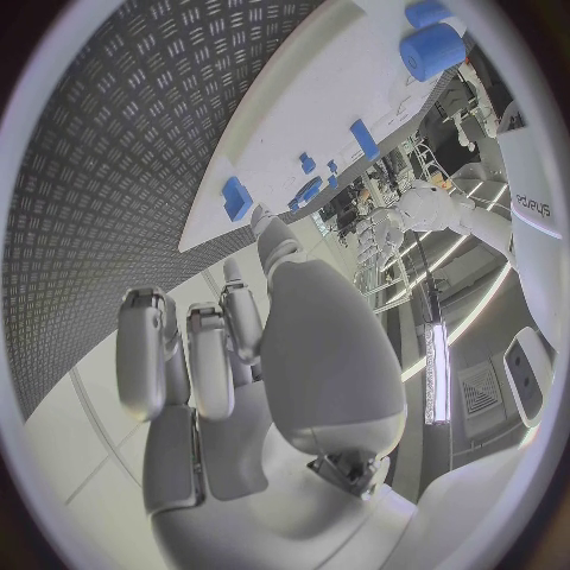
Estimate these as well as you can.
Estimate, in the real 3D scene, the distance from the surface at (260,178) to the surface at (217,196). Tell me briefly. About 4.8 cm apart.
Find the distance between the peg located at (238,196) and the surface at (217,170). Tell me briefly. Just about 2.4 cm.
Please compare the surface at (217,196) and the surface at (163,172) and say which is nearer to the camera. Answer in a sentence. It looks like the surface at (163,172) is nearer.
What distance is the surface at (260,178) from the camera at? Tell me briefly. Looks like 15.4 cm.
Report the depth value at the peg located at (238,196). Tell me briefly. Somewhere near 12.2 cm.
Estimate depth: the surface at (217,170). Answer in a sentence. The surface at (217,170) sits about 10.4 cm away.
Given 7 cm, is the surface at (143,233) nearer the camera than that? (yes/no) no
